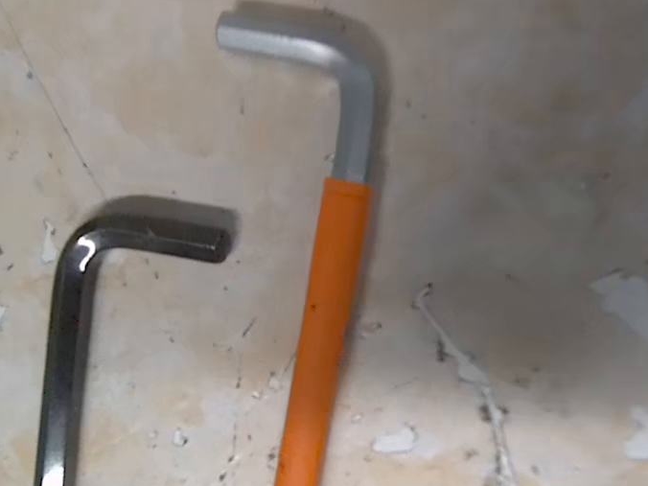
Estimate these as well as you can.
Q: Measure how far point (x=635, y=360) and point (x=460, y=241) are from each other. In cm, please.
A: about 4.6cm
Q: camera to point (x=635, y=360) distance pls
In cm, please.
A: about 14.3cm
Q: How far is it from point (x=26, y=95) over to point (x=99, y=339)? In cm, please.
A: about 6.0cm
